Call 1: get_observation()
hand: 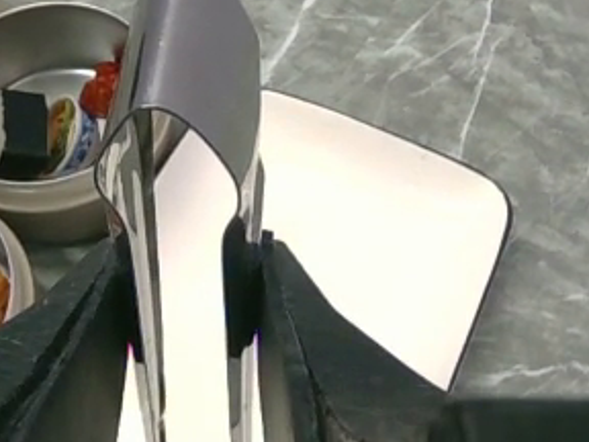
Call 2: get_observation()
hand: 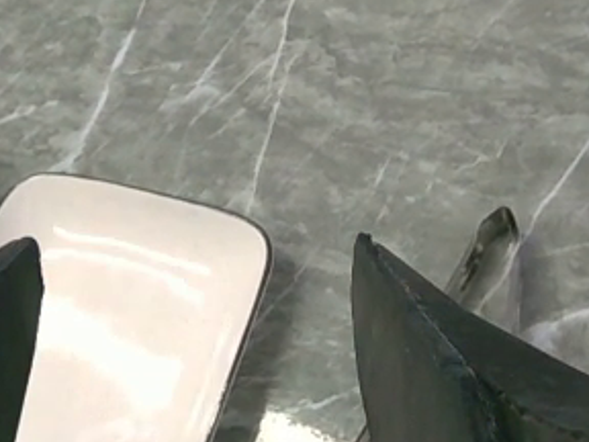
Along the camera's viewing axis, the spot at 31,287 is 5.5 inches out.
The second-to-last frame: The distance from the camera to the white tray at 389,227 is 14.5 inches.
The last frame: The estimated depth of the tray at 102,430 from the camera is 14.6 inches.
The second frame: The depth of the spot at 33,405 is 15.1 inches.
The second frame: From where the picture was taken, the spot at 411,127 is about 16.4 inches away.
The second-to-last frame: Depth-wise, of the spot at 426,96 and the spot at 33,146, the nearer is the spot at 33,146.
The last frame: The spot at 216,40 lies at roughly 18.4 inches from the camera.
